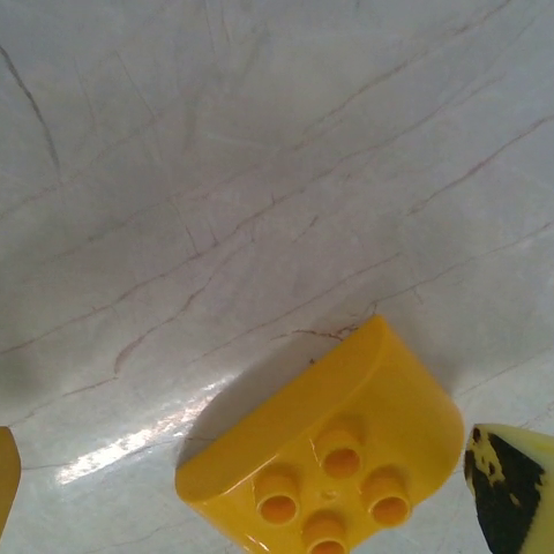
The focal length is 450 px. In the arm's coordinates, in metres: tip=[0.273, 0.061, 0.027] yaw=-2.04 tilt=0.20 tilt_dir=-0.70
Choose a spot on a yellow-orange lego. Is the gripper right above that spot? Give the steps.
Yellow-orange lego: at (332, 462)
Spot straight below the gripper: (239, 432)
Offset right in the picture ≈ 0.019 m
Offset up in the picture ≈ -0.002 m
Picture right, in the arm's axes = (cos(yaw), sin(yaw)) = (cos(-2.04), sin(-2.04)) = (-0.452, -0.892)
Picture up, in the arm's axes = (-sin(yaw), cos(yaw)) = (0.892, -0.452)
Move = offset right × picture right + offset up × picture up = 0.019 × (-0.452, -0.892) + (-0.002) × (0.892, -0.452) = (-0.010, -0.016) m
Target = tip + move = (0.273, 0.061) + (-0.010, -0.016) = (0.263, 0.045) m
Distance to move = √((-0.010)² + (-0.016)²) = 0.019 m
Lined up (within 0.02 m)? 0.019 < 0.02, so yes
